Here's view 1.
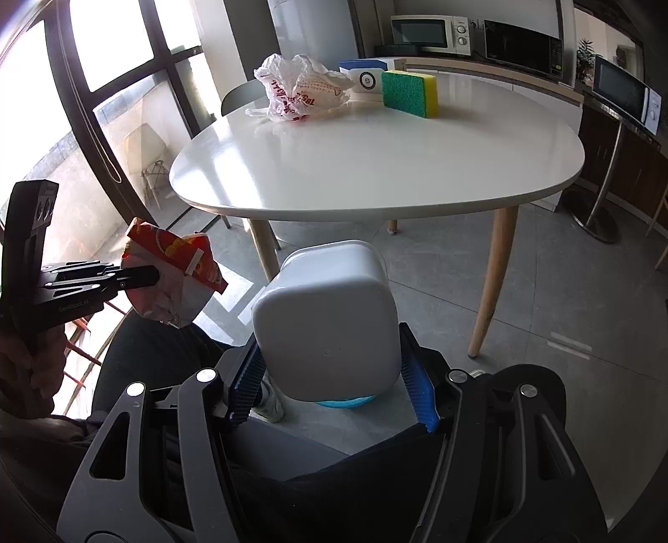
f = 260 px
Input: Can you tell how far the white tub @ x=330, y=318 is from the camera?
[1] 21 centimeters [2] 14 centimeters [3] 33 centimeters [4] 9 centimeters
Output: 4
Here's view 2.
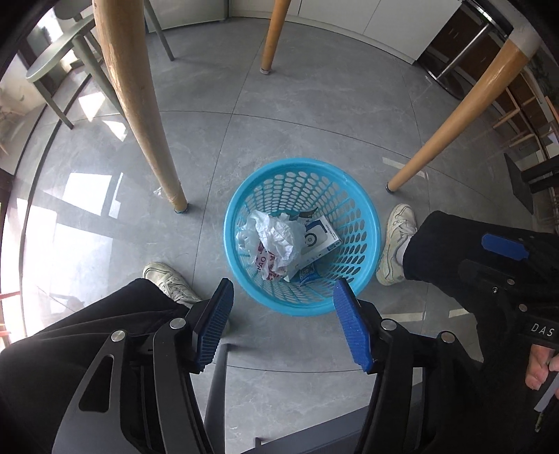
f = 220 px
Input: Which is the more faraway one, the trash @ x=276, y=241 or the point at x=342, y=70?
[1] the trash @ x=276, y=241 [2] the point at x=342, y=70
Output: 2
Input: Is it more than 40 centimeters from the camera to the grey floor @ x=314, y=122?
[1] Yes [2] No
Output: 1
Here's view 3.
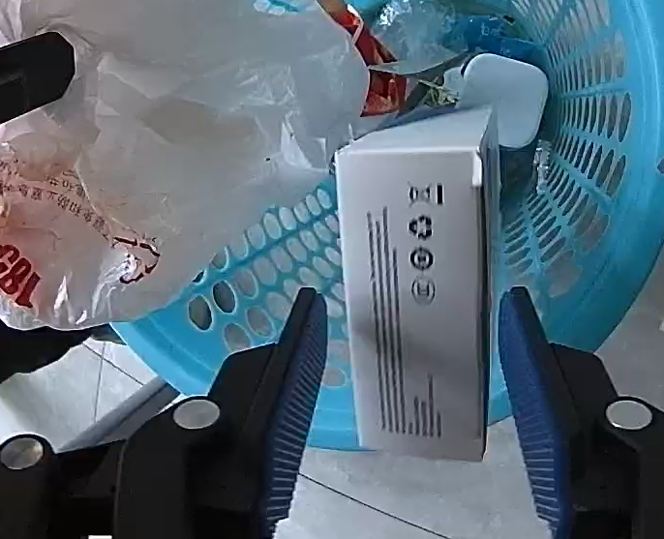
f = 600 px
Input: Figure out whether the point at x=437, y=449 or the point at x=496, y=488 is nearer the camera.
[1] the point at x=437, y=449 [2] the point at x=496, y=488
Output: 1
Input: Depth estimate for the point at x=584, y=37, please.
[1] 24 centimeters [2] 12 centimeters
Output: 1
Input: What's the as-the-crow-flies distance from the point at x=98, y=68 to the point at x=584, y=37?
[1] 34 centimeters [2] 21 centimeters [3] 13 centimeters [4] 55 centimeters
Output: 2
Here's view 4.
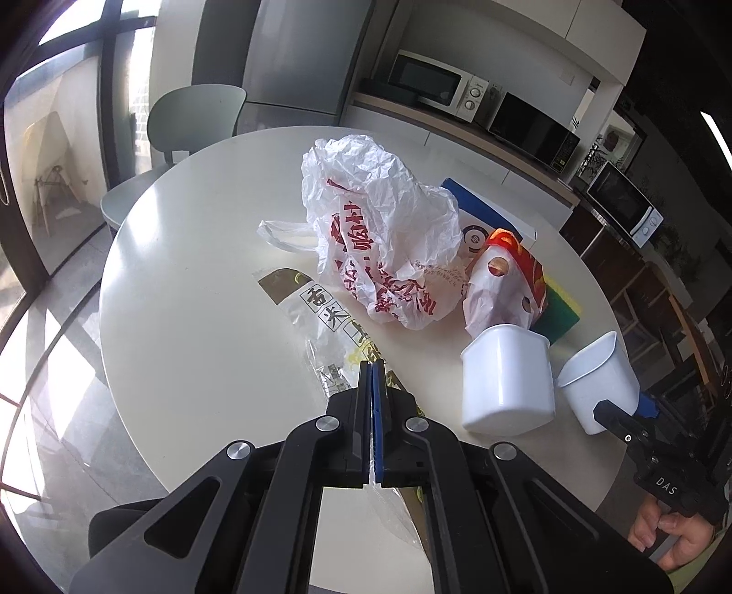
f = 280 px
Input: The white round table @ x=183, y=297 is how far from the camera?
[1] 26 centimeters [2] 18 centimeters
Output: 2
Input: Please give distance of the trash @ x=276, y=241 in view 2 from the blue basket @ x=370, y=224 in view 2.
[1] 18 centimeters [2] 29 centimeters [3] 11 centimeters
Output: 1
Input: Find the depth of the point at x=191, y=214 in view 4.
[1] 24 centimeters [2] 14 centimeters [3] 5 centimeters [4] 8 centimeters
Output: 1
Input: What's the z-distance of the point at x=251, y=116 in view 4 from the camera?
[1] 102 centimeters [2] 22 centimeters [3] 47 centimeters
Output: 1
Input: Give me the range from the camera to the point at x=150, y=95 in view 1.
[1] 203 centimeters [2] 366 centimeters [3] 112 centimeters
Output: 3
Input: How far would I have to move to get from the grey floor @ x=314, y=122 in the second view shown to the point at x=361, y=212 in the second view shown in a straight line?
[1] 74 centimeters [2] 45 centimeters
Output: 2
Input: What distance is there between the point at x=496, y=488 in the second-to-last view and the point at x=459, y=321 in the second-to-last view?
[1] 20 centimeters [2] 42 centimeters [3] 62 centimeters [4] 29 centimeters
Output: 2
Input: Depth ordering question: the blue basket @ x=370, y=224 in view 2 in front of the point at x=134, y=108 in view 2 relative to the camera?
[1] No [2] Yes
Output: 1
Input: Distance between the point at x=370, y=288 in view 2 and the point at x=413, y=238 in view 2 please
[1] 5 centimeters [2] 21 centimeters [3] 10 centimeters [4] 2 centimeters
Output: 2
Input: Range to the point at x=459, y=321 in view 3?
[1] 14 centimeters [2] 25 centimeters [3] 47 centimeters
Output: 1
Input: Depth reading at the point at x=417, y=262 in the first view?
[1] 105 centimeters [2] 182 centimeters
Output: 1
